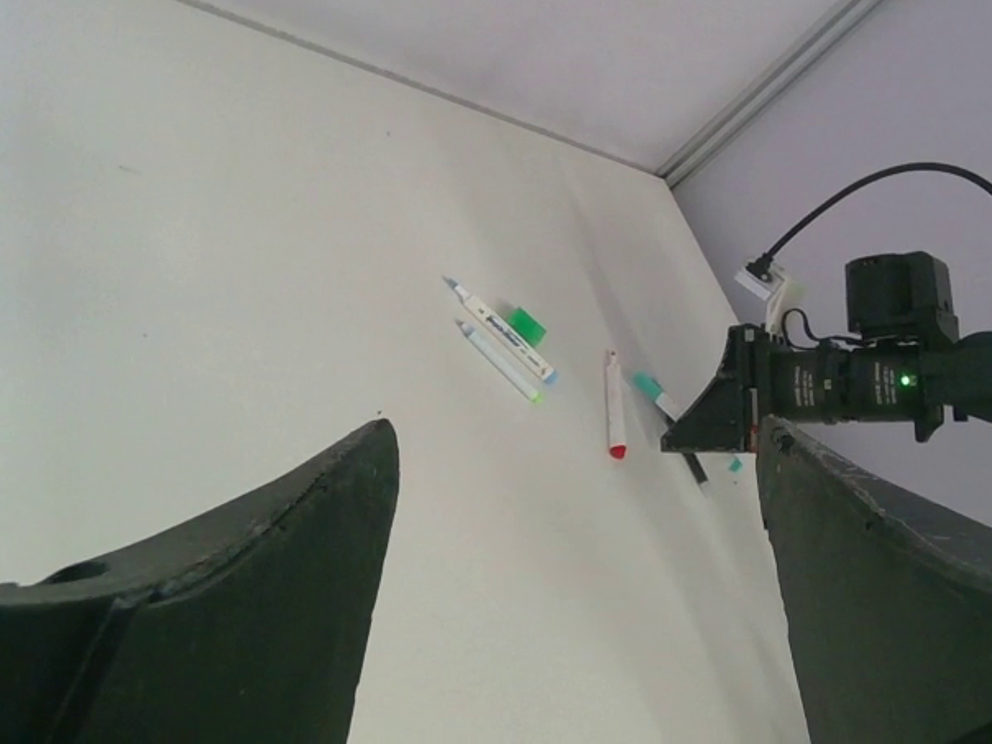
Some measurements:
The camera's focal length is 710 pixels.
the bright green cap at (521, 321) left or right of hand ... left
axial distance tip to the bright green cap at (521, 321) (cm) ... 29.5
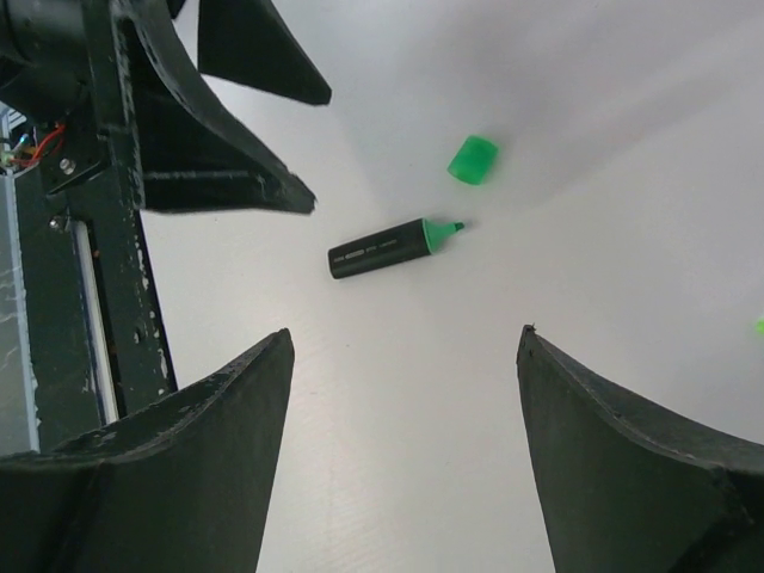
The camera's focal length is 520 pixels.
the bright green cap at (470, 166) left or right of hand ... right
axial distance tip to the bright green cap at (470, 166) (cm) ... 21.1
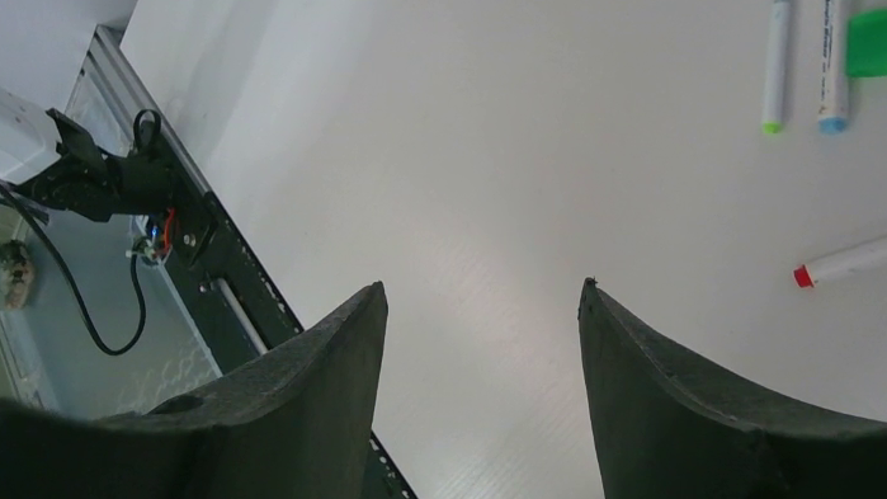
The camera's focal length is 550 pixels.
the bright green cap at (881, 28) left or right of hand ... right
axial distance tip to the bright green cap at (881, 28) (cm) ... 16.8
